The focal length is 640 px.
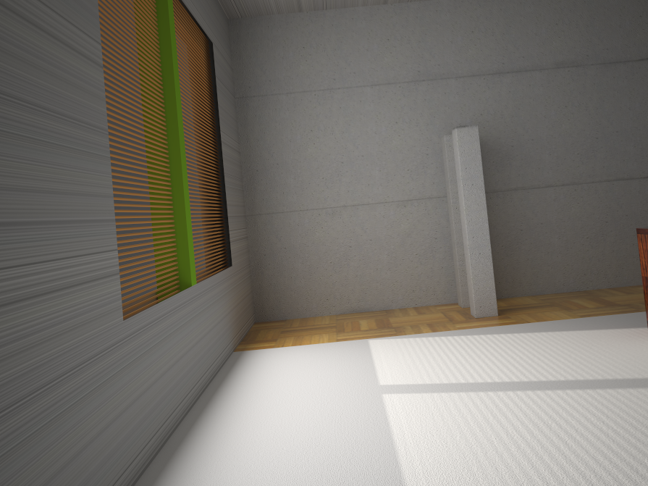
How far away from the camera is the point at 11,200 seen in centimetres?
186

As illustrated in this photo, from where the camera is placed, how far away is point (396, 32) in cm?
647

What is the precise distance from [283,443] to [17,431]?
4.70 feet

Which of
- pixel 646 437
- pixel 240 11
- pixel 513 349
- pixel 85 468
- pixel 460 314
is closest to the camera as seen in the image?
pixel 85 468

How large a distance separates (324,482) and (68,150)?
5.15 feet

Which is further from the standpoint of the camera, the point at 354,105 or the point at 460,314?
the point at 354,105

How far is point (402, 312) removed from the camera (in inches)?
250

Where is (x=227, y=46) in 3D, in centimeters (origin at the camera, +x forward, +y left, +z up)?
(630, 97, 196)

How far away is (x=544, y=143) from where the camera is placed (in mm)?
6490

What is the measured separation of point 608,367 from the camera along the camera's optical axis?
3704 mm

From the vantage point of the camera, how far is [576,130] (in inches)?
255

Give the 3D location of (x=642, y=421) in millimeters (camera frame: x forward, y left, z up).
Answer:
(2826, -1383, -773)

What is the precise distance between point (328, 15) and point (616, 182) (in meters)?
3.44

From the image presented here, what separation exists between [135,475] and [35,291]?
1.13m

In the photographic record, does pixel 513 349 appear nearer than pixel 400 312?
Yes

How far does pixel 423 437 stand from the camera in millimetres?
2918

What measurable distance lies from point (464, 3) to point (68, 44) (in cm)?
508

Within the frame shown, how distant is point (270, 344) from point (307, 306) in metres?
1.25

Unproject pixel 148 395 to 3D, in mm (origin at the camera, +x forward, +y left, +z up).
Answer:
(2992, 794, -683)

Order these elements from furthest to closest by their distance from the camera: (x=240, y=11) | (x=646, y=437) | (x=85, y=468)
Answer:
1. (x=240, y=11)
2. (x=646, y=437)
3. (x=85, y=468)

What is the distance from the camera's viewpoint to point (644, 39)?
6.42 metres

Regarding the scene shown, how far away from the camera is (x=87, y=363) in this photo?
234 cm

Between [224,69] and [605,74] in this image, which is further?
[605,74]
